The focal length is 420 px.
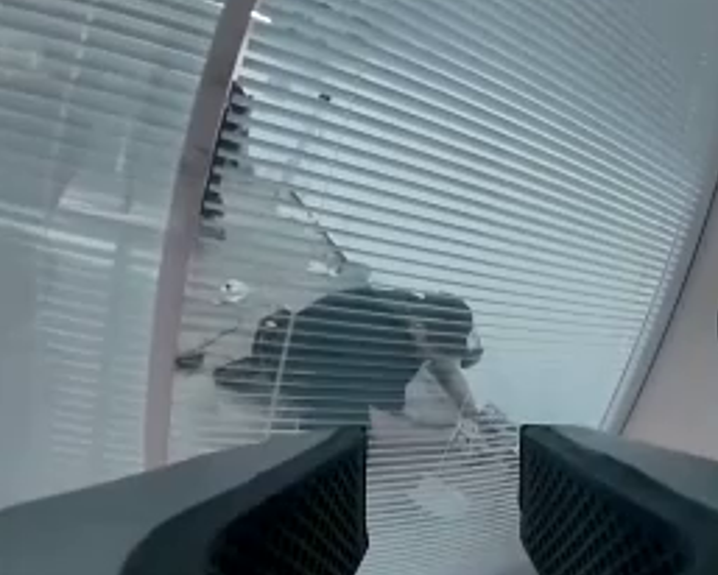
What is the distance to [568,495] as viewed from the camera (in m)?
0.075

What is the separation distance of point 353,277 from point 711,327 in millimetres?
983

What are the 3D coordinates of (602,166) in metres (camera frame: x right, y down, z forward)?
(0.474, -0.233, 0.714)

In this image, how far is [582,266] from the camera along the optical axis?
78.9 centimetres

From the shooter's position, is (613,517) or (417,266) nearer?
(613,517)

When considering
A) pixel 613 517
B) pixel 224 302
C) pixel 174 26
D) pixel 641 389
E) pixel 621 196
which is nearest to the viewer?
pixel 613 517

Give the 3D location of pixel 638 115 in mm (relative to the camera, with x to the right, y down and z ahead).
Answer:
(569, -347, 699)

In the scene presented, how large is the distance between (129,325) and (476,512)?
84.6 cm

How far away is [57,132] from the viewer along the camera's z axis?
1.453ft

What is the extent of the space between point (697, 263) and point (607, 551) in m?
1.222

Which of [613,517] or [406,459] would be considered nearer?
[613,517]

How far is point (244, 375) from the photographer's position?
2.093 ft

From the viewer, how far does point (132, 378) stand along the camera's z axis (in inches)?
22.69

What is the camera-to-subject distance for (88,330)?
1.758 ft

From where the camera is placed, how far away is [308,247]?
603mm

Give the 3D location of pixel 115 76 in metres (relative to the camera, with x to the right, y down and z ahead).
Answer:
(-0.295, -0.236, 0.440)

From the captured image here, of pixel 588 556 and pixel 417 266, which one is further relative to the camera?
pixel 417 266

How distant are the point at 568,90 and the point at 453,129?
9.78 inches

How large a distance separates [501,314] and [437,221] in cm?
23.7

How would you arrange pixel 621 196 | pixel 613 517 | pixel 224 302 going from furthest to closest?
pixel 621 196
pixel 224 302
pixel 613 517

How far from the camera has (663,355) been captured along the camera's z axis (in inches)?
39.16

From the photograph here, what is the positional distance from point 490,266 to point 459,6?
0.434 m

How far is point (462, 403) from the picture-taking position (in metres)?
0.803
